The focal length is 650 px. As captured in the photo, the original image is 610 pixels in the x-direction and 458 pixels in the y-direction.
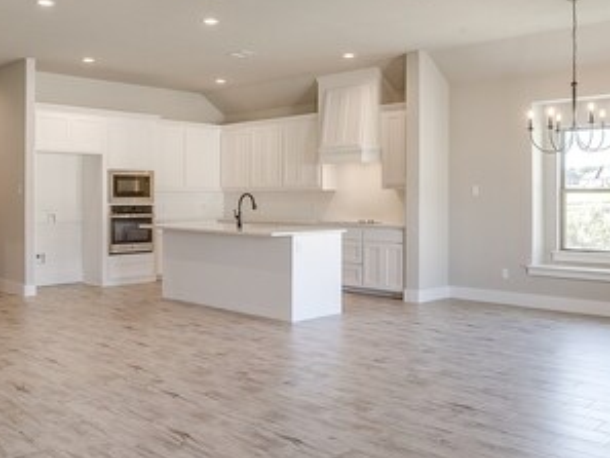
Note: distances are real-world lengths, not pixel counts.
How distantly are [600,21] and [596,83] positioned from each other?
886 mm

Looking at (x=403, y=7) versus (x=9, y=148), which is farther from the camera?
(x=9, y=148)

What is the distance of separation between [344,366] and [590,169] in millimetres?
4191

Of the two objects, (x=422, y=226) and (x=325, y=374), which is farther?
(x=422, y=226)

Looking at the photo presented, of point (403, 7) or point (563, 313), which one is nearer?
point (403, 7)

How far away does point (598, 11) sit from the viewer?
5732 mm

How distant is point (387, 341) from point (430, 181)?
9.16 feet

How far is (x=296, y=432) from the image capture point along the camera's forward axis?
11.1 ft

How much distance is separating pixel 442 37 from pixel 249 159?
4014mm

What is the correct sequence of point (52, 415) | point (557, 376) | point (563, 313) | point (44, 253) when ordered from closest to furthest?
point (52, 415)
point (557, 376)
point (563, 313)
point (44, 253)

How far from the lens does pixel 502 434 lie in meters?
3.35

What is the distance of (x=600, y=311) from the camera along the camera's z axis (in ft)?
22.5

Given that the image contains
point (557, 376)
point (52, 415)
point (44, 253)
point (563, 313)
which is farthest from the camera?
point (44, 253)

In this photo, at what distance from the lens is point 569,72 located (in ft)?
22.9

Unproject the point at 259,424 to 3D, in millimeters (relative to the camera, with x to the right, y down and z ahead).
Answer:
(-245, 1052, 3507)

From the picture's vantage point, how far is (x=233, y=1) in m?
5.53

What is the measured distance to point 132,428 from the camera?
3.44 meters

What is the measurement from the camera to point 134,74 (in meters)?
8.96

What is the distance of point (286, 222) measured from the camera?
9765 mm

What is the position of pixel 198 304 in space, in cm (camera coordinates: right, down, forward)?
(-121, 86, 734)

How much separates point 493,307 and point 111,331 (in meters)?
4.17

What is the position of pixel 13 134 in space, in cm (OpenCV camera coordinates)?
(-365, -118, 804)

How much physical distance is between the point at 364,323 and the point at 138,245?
430 centimetres
